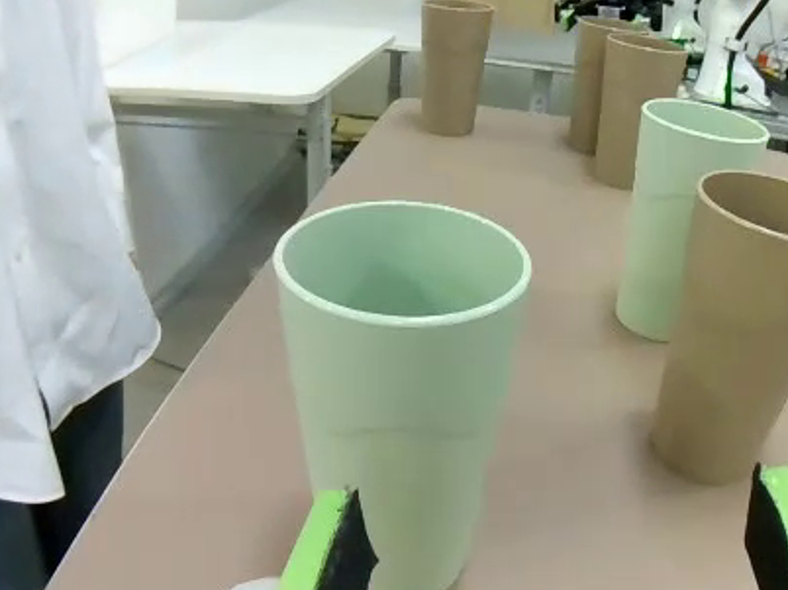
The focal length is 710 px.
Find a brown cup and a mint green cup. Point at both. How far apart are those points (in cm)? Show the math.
Brown cup: at (643, 69), depth ~ 68.7 cm
Mint green cup: at (690, 142), depth ~ 42.1 cm
Gap across the image ~ 13.3 cm
Depth gap = 68.7 - 42.1 = 26.6 cm
Total distance = sqrt(gap across the image**2 + depth gap**2) = sqrt(13.3**2 + 26.6**2) = 29.7 cm
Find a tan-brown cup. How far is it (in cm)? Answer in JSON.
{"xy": [773, 242], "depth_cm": 29.2}
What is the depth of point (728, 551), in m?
0.337
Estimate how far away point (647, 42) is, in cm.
74.8
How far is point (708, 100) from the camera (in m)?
1.853
